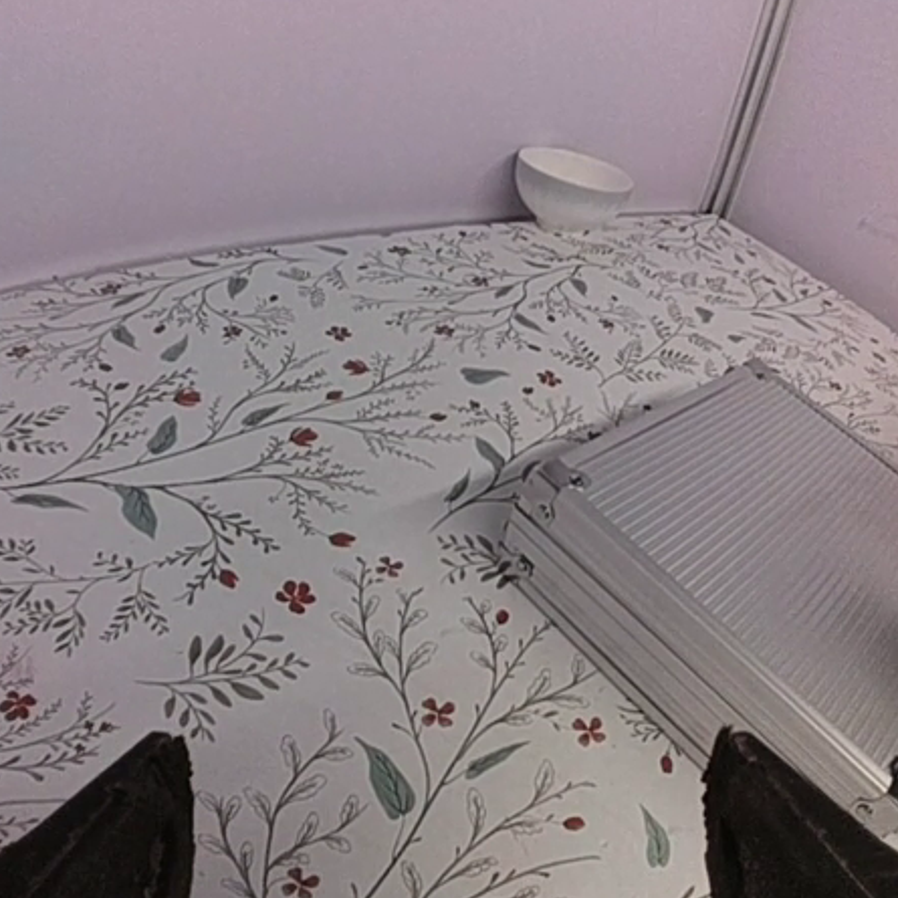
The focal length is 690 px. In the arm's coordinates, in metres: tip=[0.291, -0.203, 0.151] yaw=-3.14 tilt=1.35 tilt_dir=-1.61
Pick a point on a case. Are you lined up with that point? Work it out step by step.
Case: pixel (743, 568)
Spot straight below the gripper: below the image
Gap right in the image ~ 0.134 m
Gap up in the image ~ 0.125 m
Image right, in the arm's axes = (cos(yaw), sin(yaw)) = (cos(-3.14), sin(-3.14)) = (-1.000, -0.002)
Image up, in the arm's axes = (-sin(yaw), cos(yaw)) = (0.002, -1.000)
Move = gap right * image right + gap up * image up = 0.134 * (-1.000, -0.002) + 0.125 * (0.002, -1.000) = (-0.134, -0.125) m
Goal = tip + move = (0.291, -0.203) + (-0.134, -0.125) = (0.157, -0.328) m
Distance to move = sqrt((-0.134)**2 + (-0.125)**2) = 0.183 m
Lined up (within 0.02 m)? 0.183 >= 0.02, so no
